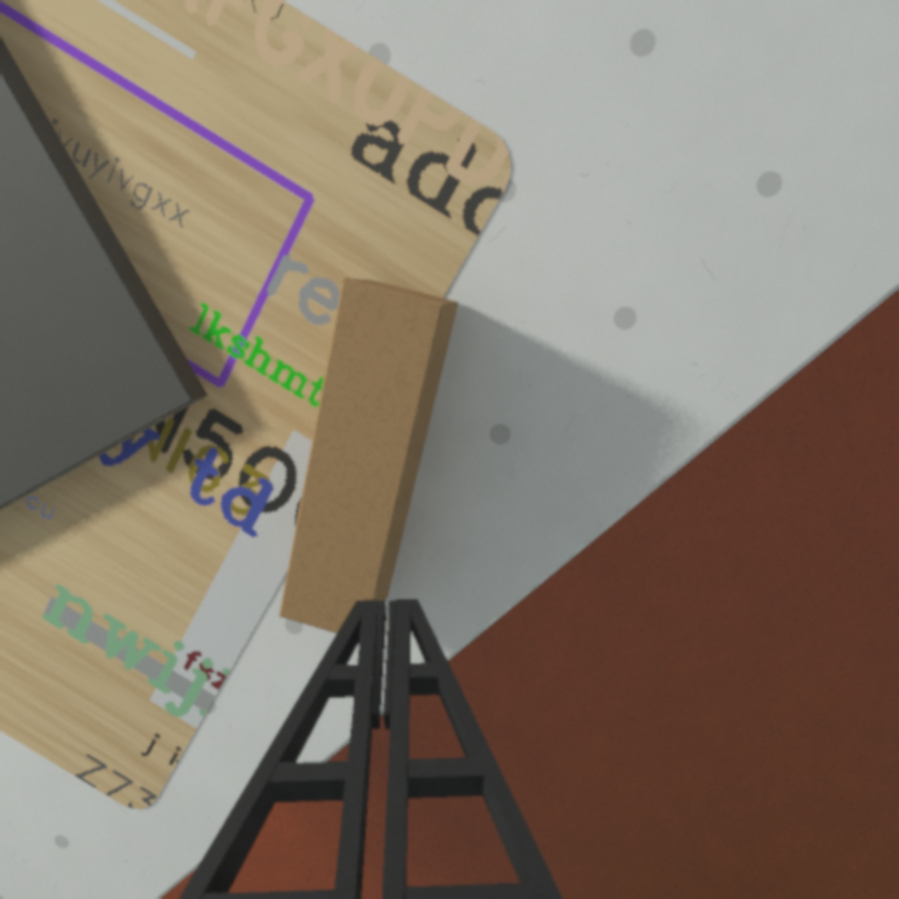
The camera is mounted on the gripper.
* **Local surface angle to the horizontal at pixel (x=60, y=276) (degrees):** 0
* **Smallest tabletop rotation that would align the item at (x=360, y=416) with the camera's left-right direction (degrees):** 76
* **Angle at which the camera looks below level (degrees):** 74
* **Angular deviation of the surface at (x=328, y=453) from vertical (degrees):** 90
